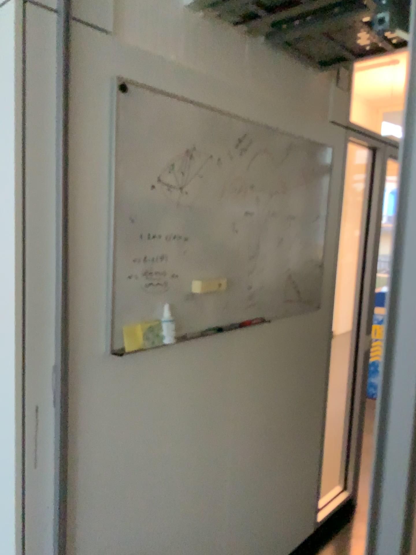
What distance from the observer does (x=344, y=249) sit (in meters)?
3.43

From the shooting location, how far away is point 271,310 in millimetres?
1858

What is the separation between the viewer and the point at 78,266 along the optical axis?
119 centimetres

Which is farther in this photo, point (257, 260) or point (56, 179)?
point (257, 260)

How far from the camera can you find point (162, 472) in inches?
59.9

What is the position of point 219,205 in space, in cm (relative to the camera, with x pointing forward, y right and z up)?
(155, 4, 22)

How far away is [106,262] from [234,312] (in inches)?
23.8

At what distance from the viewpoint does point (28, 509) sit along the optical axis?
3.85 feet

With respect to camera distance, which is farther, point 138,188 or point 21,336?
point 138,188

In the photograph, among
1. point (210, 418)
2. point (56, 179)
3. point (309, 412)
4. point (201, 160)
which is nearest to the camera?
point (56, 179)

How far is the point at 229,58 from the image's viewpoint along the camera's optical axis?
1.56 metres

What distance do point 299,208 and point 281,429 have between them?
1.00 meters

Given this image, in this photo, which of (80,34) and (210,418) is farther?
(210,418)

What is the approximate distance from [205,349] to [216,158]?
0.66m

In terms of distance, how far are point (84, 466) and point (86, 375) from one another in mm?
263

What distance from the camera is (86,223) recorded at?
120cm

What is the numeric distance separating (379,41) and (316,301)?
3.63 ft

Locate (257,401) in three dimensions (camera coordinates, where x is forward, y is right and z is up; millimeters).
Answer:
(1894, 212, -541)

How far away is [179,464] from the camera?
1.58 metres

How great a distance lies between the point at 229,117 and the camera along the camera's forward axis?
155 centimetres

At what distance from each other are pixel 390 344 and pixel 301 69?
1.69 metres

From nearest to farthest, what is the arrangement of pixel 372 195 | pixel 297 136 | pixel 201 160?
pixel 201 160, pixel 297 136, pixel 372 195

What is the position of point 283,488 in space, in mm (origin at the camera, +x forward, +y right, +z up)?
(2141, 362, -1021)
